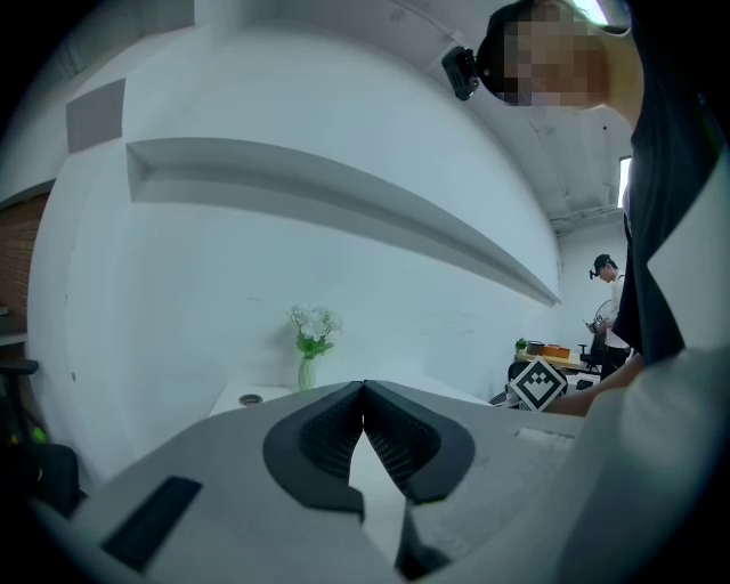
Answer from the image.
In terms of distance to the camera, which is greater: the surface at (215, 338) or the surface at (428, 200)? surface at (428, 200)
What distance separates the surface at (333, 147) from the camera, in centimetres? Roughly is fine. 46
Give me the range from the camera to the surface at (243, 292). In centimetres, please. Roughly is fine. 48
